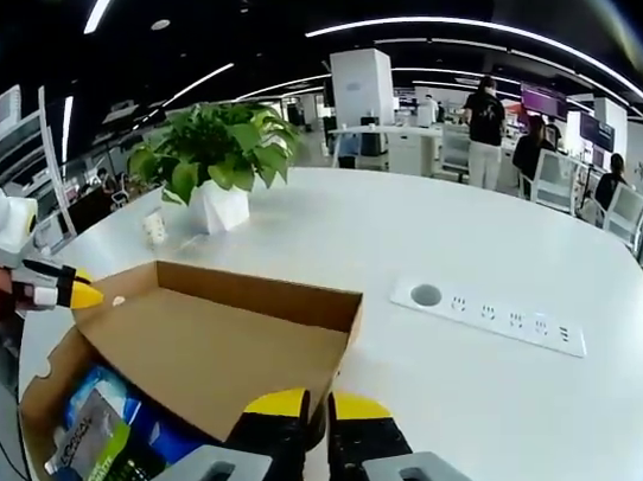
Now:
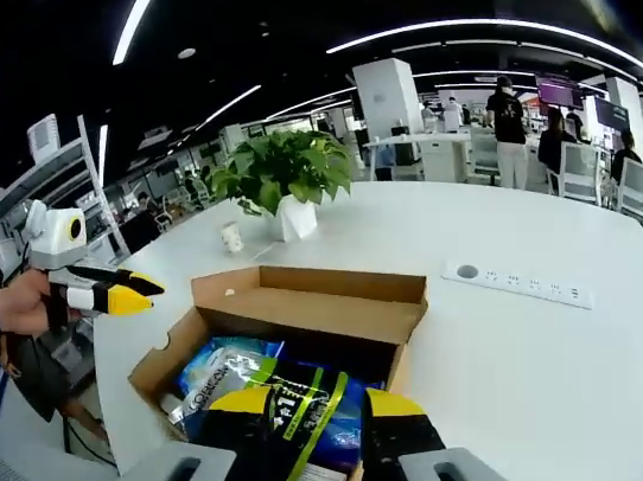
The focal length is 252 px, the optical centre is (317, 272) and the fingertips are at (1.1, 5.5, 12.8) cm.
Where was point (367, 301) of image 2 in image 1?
[281, 322]
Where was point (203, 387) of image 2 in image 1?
[72, 437]
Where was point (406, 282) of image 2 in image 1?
[336, 300]
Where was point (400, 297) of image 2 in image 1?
[325, 321]
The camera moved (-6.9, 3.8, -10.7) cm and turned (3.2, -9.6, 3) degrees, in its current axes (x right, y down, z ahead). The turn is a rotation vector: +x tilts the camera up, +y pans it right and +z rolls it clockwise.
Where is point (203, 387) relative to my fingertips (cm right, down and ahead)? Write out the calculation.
In image 1: (72, 437)
Lens distortion: too large to triangulate
Depth ≈ 23.0 cm
Right of the camera ≈ -12.2 cm
Down from the camera ≈ 12.5 cm
From the fingertips = (right, down, depth) − fingertips = (-12.2, 12.5, 23.0) − (1.1, 5.5, 12.8) = (-13.3, 7.0, 10.2) cm
If I closed now, would that point be between the fingertips? no
